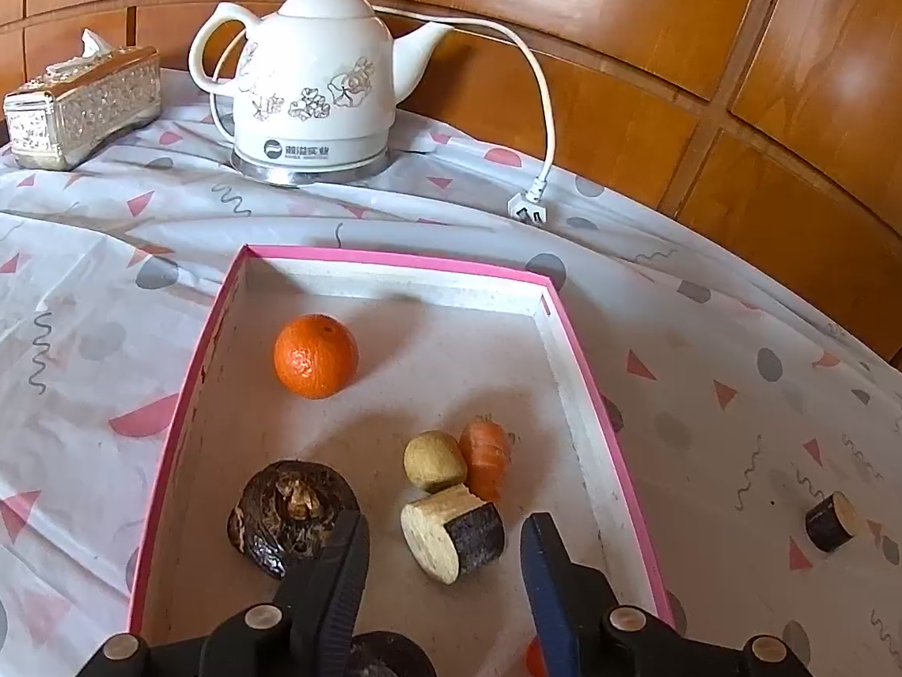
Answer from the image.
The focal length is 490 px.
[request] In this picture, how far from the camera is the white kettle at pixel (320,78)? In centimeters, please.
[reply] 31.0 centimeters
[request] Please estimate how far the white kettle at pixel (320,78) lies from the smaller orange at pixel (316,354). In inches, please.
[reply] 10.0 inches
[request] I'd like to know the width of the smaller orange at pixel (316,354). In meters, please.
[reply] 0.038 meters
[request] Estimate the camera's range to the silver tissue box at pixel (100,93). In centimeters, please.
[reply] 33.7 centimeters
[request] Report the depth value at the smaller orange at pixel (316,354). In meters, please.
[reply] 0.205 meters
